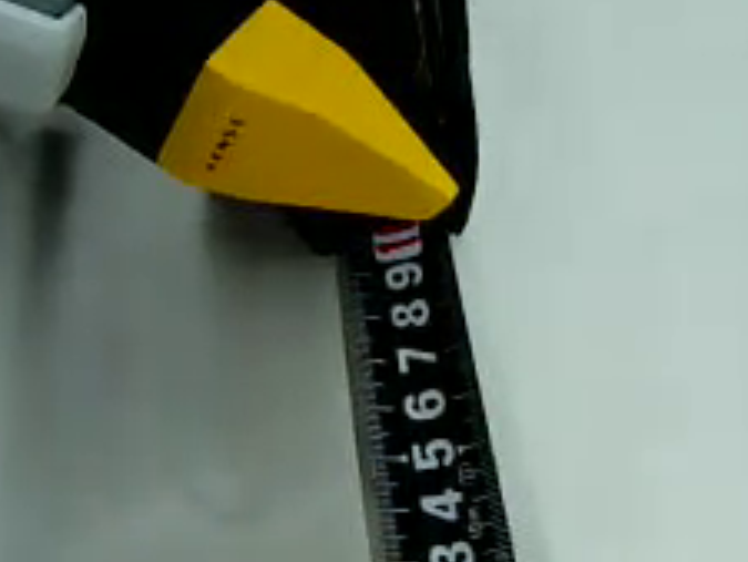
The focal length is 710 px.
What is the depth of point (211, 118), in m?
0.11
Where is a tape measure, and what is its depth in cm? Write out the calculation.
Position in the image: (433, 503)
Edges: (366, 493), (493, 467)
Apparent span = sqrt((493 - 366)**2 + (493 - 467)**2) = 130 px
Real span ~ 2.3 cm
Depth = focal length * real span / apparent span = 710 * 2.3 / 130 = 12.6 cm
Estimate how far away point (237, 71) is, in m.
0.10
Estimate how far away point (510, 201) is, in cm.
17.1
